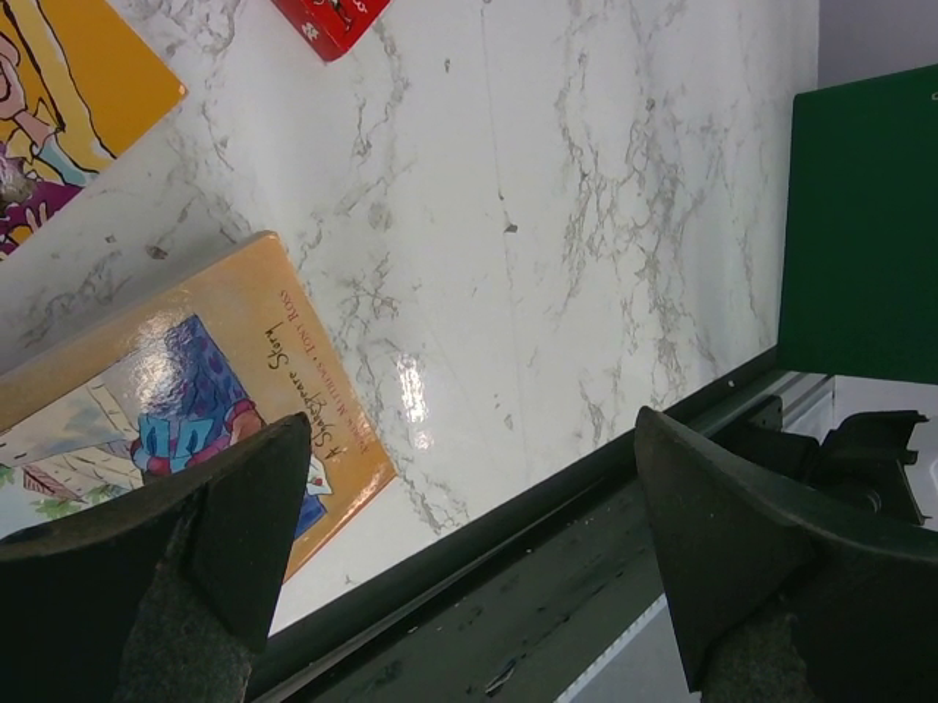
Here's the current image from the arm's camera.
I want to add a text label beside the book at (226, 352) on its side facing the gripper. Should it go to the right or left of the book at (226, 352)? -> right
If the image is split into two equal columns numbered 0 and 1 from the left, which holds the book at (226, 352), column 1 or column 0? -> column 0
